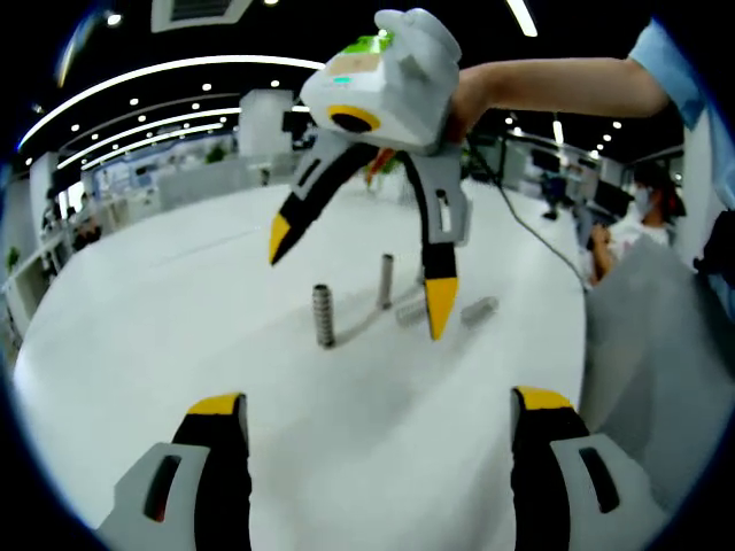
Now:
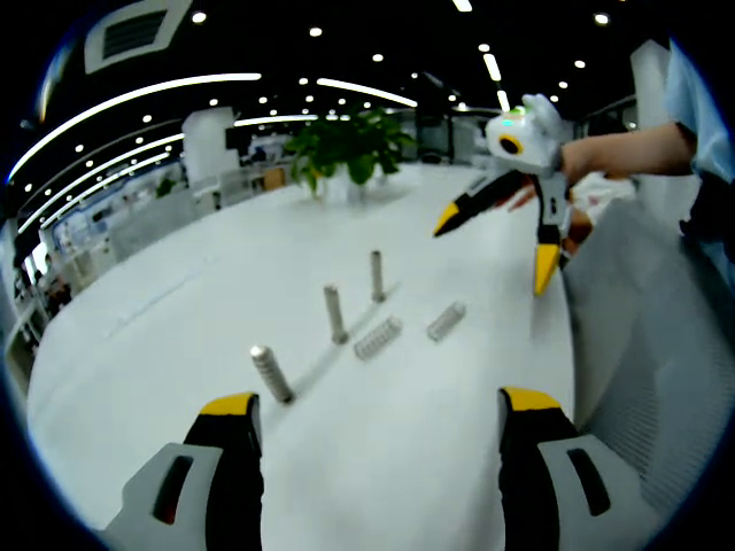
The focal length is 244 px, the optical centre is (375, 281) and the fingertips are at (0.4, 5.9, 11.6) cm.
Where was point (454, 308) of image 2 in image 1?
[487, 301]
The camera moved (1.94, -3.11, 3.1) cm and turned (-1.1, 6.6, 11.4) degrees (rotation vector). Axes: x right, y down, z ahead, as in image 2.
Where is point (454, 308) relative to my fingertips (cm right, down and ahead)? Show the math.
Match in image 1: (487, 301)
Lens distortion: small
With the camera's turn undone = (487, 301) rotated by (1.1, -6.6, -11.4) degrees = (456, 277)
Shift in y = 277 − 308 = -31 px
Pixels from centre = 277 − 281 = -4 px
Depth = (focal length × move down − pixels from centre × move ahead) / shift = (244 × (-3.11) − (-4) × 3.1) / (-31) = (-758.84 − (-12.4)) / (-31) = -746.44 / (-31) = 24.1 cm
Right of the camera ≈ 8.1 cm
Down from the camera ≈ 2.8 cm
From the fingertips = (right, down, depth) − fingertips = (8.1, 2.8, 24.1) − (0.4, 5.9, 11.6) = (7.7, -3.1, 12.5) cm
Between the fingers? no
